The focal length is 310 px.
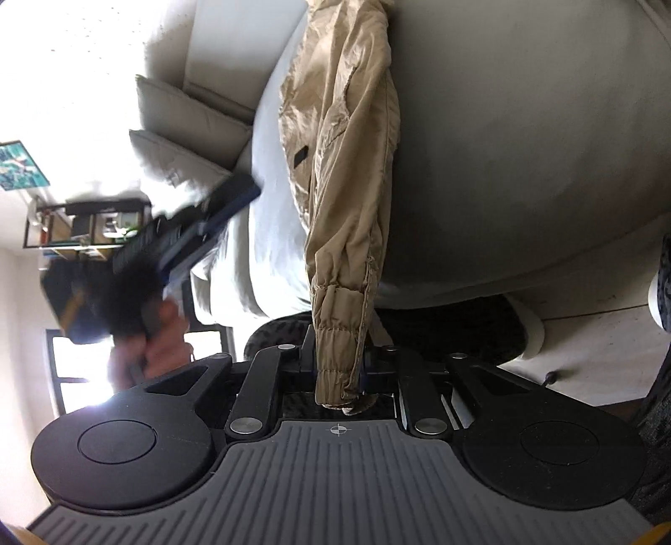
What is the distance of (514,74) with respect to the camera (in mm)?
154

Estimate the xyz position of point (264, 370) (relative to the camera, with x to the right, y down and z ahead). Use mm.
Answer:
(-22, 26, 84)

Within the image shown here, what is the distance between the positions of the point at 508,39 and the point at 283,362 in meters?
0.241

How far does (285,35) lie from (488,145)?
739 mm

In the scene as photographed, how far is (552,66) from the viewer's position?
12.6cm

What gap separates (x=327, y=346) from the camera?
0.343ft

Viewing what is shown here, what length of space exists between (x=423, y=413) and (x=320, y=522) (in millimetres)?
35

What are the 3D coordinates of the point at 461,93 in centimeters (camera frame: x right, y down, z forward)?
(9.0, -13.9, 19.6)

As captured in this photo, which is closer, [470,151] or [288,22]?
[470,151]

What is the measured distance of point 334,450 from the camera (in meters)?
0.053

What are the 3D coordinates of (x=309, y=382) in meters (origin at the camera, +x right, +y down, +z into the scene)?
(-0.010, 0.033, 0.093)

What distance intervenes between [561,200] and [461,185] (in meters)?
0.078

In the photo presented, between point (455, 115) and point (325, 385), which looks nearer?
point (325, 385)

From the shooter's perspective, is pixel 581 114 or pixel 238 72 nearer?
pixel 581 114

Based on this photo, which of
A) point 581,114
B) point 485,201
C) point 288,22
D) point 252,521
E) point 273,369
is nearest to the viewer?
point 252,521

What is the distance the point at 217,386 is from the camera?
0.077 m

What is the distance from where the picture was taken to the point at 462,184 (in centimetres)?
21.1

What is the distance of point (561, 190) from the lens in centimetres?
15.0

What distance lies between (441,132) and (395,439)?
0.230 m

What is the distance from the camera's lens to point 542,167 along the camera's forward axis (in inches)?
6.13

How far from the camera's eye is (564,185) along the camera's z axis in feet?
0.483

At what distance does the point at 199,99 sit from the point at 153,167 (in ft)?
0.942

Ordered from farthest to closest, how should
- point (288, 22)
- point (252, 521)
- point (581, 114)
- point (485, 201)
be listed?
1. point (288, 22)
2. point (485, 201)
3. point (581, 114)
4. point (252, 521)
